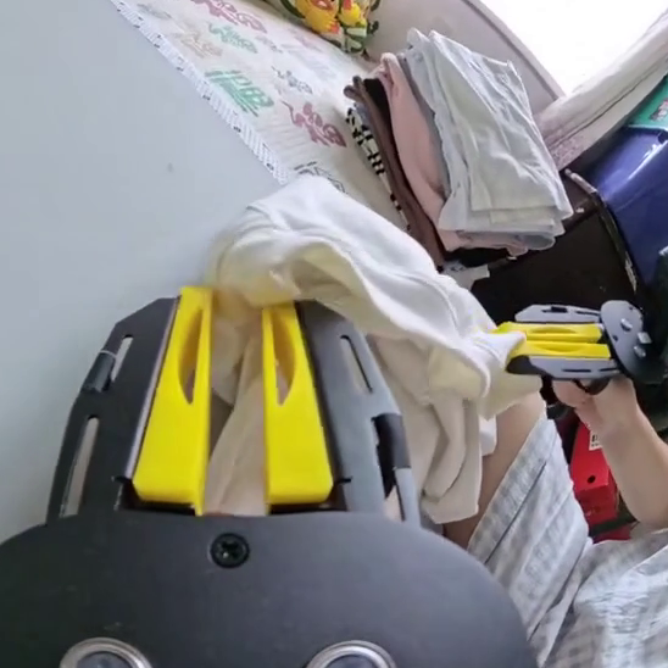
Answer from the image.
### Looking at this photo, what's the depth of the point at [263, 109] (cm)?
Approx. 35 cm.

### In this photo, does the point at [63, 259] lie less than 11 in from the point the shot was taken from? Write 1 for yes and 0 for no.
1

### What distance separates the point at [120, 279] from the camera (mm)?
Approx. 157 mm.

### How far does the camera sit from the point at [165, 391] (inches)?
Approx. 3 in.

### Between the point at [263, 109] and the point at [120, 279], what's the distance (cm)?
Approx. 31 cm.

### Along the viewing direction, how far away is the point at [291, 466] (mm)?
Approx. 70 mm.

